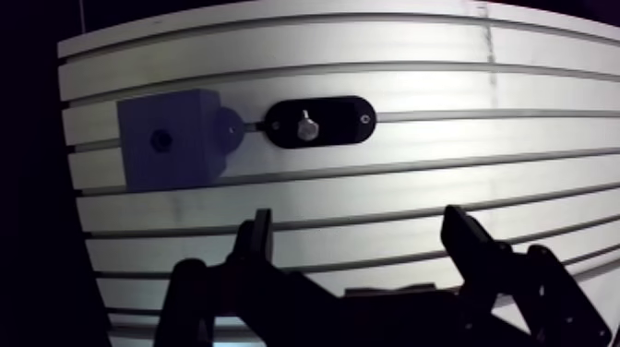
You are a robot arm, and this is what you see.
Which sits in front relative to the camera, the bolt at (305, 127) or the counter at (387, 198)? The bolt.
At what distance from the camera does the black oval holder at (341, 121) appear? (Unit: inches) 12.6 in.
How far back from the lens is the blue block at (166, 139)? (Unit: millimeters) 270 mm.
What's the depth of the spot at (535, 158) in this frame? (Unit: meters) 0.348 m.
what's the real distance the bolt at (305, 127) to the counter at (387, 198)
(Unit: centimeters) 12.4 cm.
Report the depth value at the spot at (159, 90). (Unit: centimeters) 33.0 cm.
